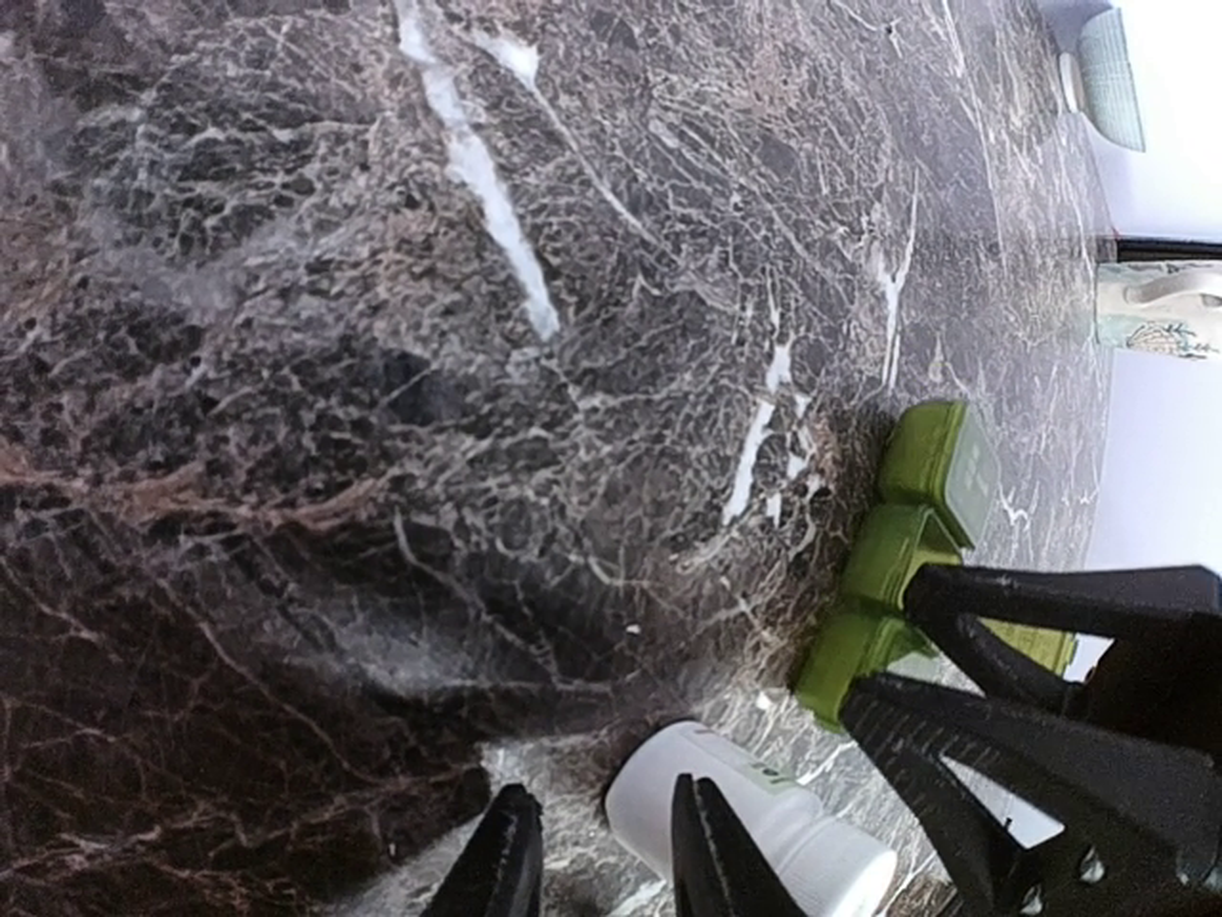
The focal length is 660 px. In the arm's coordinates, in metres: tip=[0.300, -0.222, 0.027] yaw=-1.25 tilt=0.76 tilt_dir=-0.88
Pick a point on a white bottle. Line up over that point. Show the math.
White bottle: at (829, 864)
Where the gripper would land: (550, 767)
Error right in the image ≈ 0.018 m
Error up in the image ≈ -0.007 m
Image right, in the arm's axes = (cos(yaw), sin(yaw)) = (cos(-1.25), sin(-1.25)) = (0.315, -0.949)
Image up, in the arm's axes = (-sin(yaw), cos(yaw)) = (0.949, 0.315)
Move = error right * image right + error up * image up = 0.018 * (0.315, -0.949) + (-0.007) * (0.949, 0.315) = (-0.001, -0.019) m
Goal = tip + move = (0.300, -0.222) + (-0.001, -0.019) = (0.299, -0.241) m
Length of the move = sqrt((-0.001)^2 + (-0.019)^2) = 0.019 m
Already lined up (within 0.02 m)? 0.019 < 0.02, so yes
